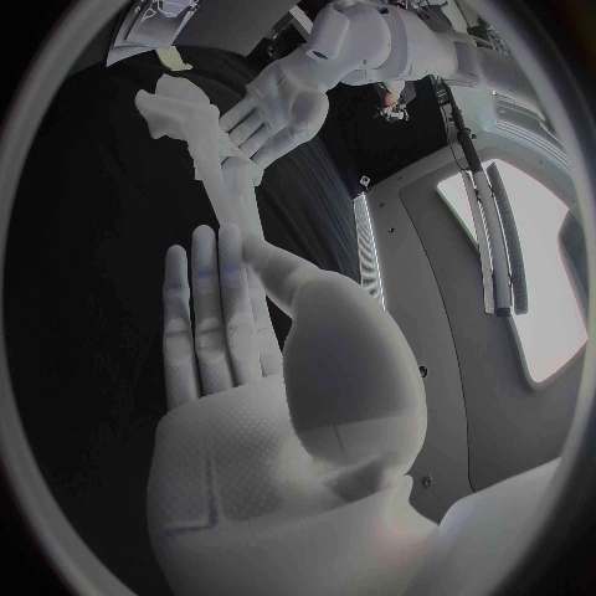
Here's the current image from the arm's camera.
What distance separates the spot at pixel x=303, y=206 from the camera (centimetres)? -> About 105.7 cm.
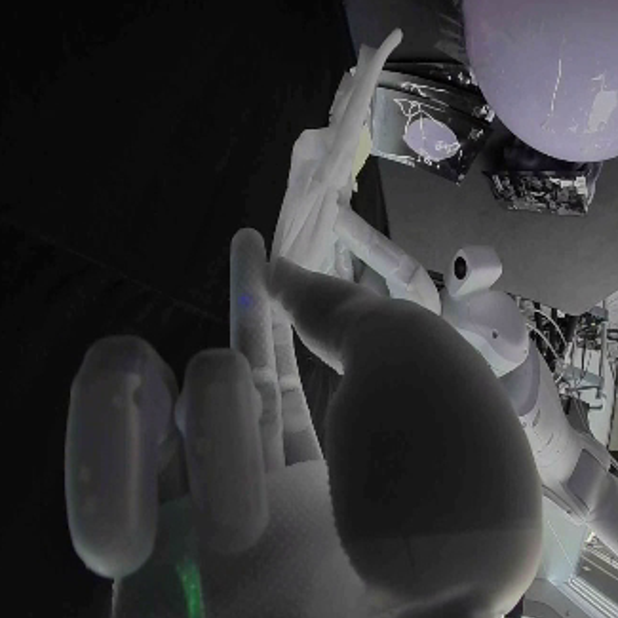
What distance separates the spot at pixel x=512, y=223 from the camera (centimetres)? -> About 41.1 cm.
